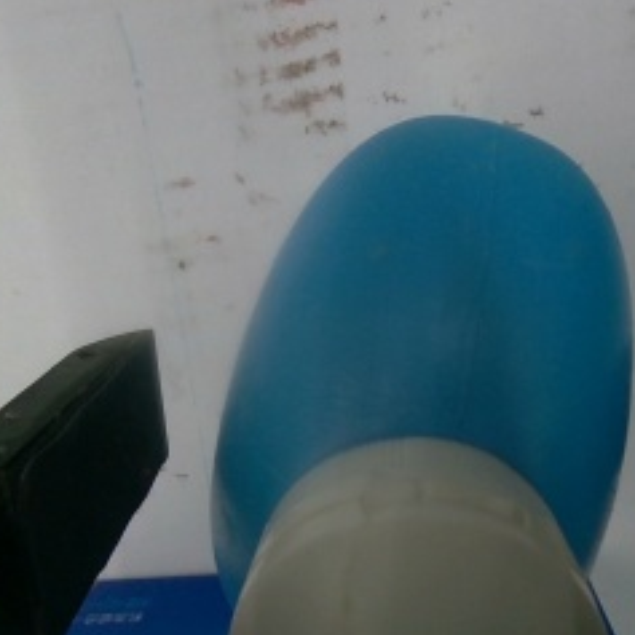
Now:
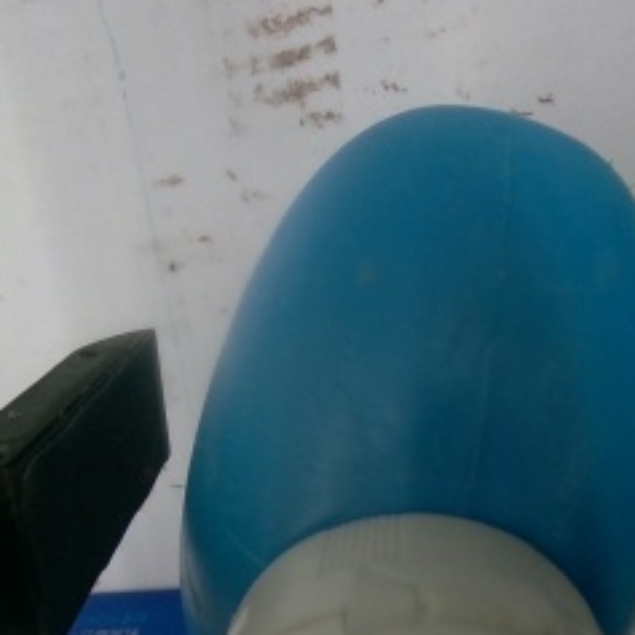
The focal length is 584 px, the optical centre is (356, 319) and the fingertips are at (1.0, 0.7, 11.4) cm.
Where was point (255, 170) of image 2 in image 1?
[262, 174]
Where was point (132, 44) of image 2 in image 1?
[148, 54]
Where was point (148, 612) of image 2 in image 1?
[150, 596]
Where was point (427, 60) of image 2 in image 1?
[425, 73]
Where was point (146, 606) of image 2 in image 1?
[148, 592]
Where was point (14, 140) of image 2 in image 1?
[33, 143]
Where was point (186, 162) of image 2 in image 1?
[196, 165]
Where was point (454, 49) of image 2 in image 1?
[450, 64]
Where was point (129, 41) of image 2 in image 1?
[146, 51]
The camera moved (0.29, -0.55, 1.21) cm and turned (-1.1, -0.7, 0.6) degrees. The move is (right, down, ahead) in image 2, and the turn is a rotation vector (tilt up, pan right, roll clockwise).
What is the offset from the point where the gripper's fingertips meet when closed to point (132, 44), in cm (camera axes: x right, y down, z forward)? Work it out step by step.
Match in image 1: (148, 54)
Lens distortion: small
Corrected for the turn = (148, 54) rotated by (1.1, 0.7, -0.6) degrees = (151, 44)
Shift in x = 151 − 132 = 19 px
Pixels from centre = 151 − 356 = -205 px
Depth = (focal length × move right − pixels from centre × move ahead) / shift = (584 × 0.29 − (-205) × 1.21) / 19 = (169.36 − (-248.05)) / 19 = 417.41 / 19 = 22.0 cm
Right of the camera = (x − centre x) × depth / focal length = (132 − 356) × 22.0 / 584 = -8.4 cm
Down from the camera = (y − centre y) × depth / focal length = (44 − 319) × 22.0 / 584 = -10.4 cm
From the fingertips = (right, down, depth) − fingertips = (-8.4, -10.4, 22.0) − (1.0, 0.7, 11.4) = (-9.4, -11.1, 10.6) cm
Would closing now pinch that exact spot? no
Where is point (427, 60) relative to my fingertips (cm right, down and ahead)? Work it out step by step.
Match in image 1: (425, 73)
Lens distortion: small
Corrected for the turn = (425, 73) rotated by (1.1, 0.7, -0.6) degrees = (430, 59)
Shift in x = 430 − 427 = 3 px, too small to triangulate
Depth ≈ 21.2 cm
Right of the camera = (x − centre x) × depth / focal length = (427 − 356) × 21.2 / 584 = 2.6 cm
Down from the camera = (y − centre y) × depth / focal length = (60 − 319) × 21.2 / 584 = -9.4 cm
From the fingertips = (right, down, depth) − fingertips = (2.6, -9.4, 21.2) − (1.0, 0.7, 11.4) = (1.6, -10.1, 9.8) cm
Would closing now pinch that exact spot? no
